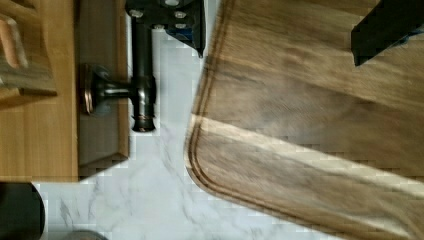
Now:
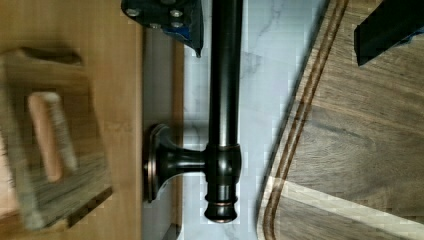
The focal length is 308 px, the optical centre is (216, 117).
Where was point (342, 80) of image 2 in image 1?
[240, 40]
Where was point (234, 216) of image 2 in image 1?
[153, 128]
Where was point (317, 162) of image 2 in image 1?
[226, 102]
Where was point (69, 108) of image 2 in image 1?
[24, 32]
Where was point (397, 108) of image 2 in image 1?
[281, 59]
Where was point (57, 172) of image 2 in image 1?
[13, 61]
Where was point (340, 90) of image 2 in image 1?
[239, 47]
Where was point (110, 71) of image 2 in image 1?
[54, 15]
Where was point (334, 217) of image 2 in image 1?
[240, 144]
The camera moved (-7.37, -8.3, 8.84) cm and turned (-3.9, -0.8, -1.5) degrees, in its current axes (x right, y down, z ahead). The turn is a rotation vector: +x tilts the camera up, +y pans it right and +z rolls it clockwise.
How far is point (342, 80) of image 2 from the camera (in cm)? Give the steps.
Match in image 1: (240, 40)
Lens distortion: small
Without the rotation = (240, 40) rotated by (3.9, 0.8, 1.5) degrees = (247, 18)
Shift in x = 247 - 342 = -95 px
Pixels from centre = 247 - 216 = 31 px
Depth = (focal length * move right - pixels from centre * move ahead) / shift = (308 * (-7.37) - 31 * 8.84) / (-95) = (-2269.96 - 274.04) / (-95) = -2544 / (-95) = 26.8 cm
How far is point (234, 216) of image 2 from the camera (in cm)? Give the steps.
Match in image 1: (153, 128)
Lens distortion: small
Without the rotation = (153, 128) rotated by (3.9, 0.8, 1.5) degrees = (157, 105)
Shift in y = 105 - 216 = -111 px
Pixels from centre = 105 - 117 = -12 px
Depth = (focal length * move down - pixels from centre * move ahead) / shift = (308 * (-8.3) - (-12) * 8.84) / (-111) = (-2556.4 - (-106.08)) / (-111) = -2450.32 / (-111) = 22.1 cm
